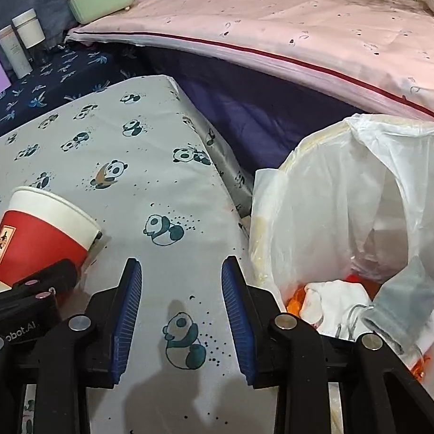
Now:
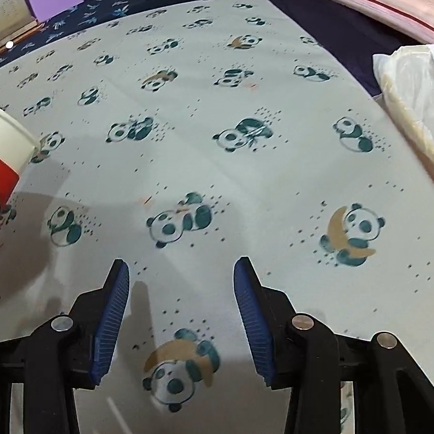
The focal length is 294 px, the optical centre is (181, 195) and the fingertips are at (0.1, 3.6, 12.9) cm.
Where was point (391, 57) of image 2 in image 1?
[280, 170]
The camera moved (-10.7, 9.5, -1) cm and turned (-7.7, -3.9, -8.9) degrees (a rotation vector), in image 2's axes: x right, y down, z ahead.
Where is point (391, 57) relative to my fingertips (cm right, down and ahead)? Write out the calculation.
Same point in image 1: (280, 170)
Lens distortion: too large to triangulate
Depth by eye ≈ 19.5 cm
Right of the camera ≈ 19.2 cm
Down from the camera ≈ -12.6 cm
From the fingertips = (right, down, depth) - fingertips = (19.2, -12.6, 19.5) - (0.1, 3.6, 12.9) = (19.1, -16.2, 6.6) cm
Is that point where the fingertips would close? no
